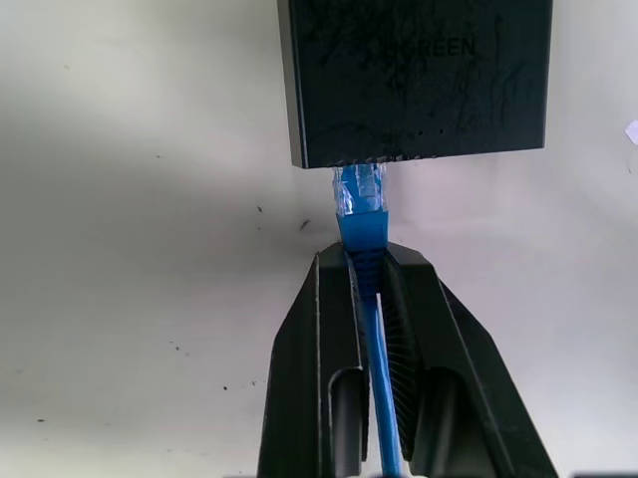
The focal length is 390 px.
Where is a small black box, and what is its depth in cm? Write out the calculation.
Position in the image: (395, 80)
Edges: (286, 84), (546, 84)
Span in the image = 546 - 286 = 260 px
Actual span ≈ 4.5 cm
Depth = focal length × actual span / span in the image = 390 × 4.5 / 260 = 6.8 cm
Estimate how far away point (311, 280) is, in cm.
7.6
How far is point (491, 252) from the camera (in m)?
0.11
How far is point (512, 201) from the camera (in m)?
0.11
